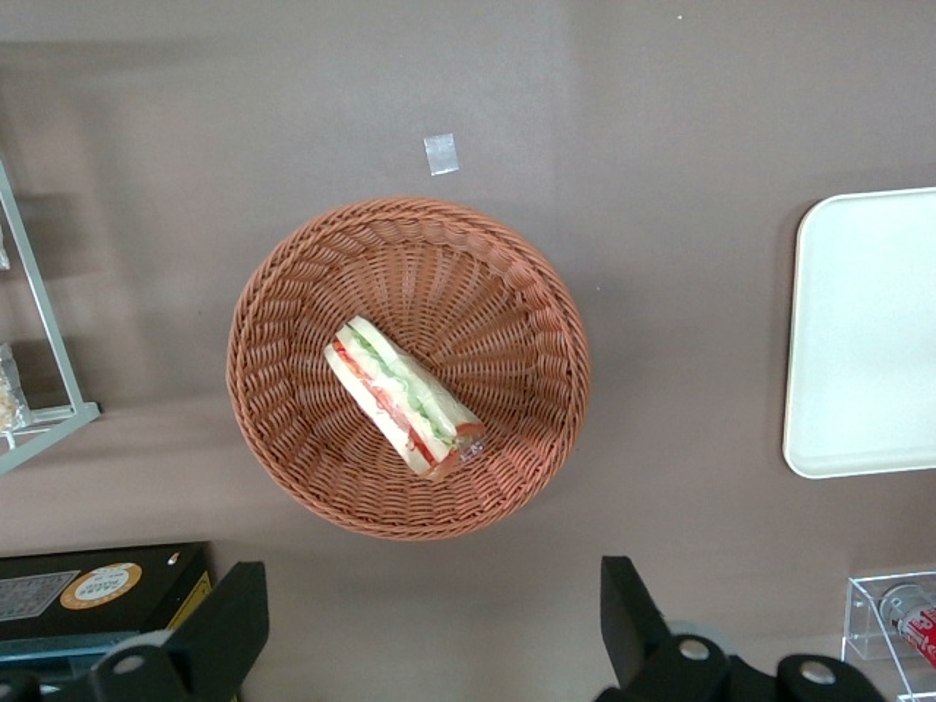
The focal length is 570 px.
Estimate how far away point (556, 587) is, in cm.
58.7
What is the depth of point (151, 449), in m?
0.537
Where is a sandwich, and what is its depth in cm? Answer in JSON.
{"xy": [407, 398], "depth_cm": 42.5}
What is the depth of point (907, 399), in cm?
53.6
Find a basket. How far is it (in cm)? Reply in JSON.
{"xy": [280, 439], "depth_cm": 49.3}
